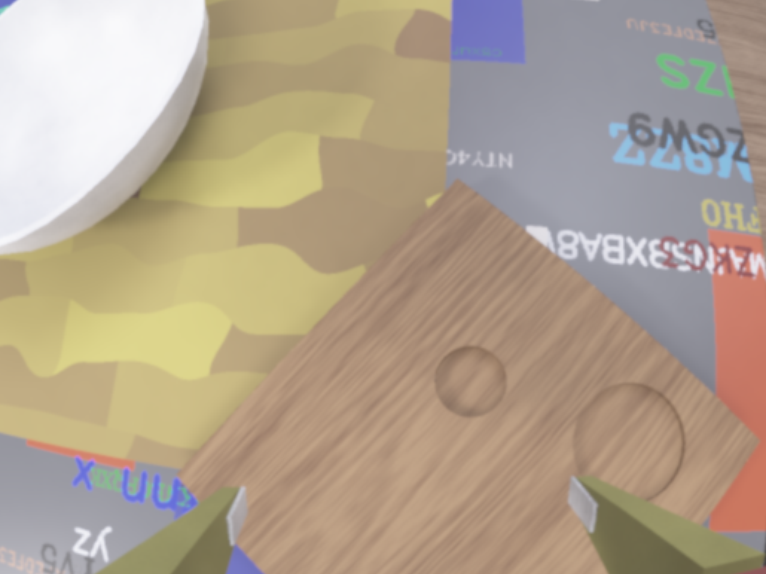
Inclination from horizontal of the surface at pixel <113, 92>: 0°
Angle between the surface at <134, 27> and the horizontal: 45°
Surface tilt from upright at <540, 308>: 90°
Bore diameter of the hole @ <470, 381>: 2.4 cm
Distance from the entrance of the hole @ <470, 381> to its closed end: 0.4 cm
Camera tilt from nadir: 20°
